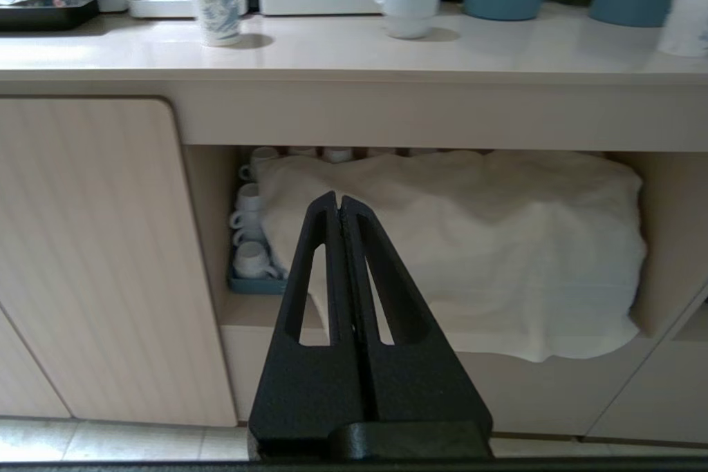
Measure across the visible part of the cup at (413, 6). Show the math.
Actual size ≈ 7.6 cm
Edges: (380, 6), (438, 6)
Size in the image = 438 - 380 = 58 px
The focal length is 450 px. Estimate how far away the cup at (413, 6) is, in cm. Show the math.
Depth = focal length × actual size / size in the image = 450 × 7.6 / 58 = 59.0 cm
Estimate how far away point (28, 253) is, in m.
0.744
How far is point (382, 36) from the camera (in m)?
0.636
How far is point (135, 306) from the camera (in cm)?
80.9
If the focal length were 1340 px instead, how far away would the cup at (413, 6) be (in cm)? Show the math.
Depth = focal length × actual size / size in the image = 1340 × 7.6 / 58 = 175.6 cm
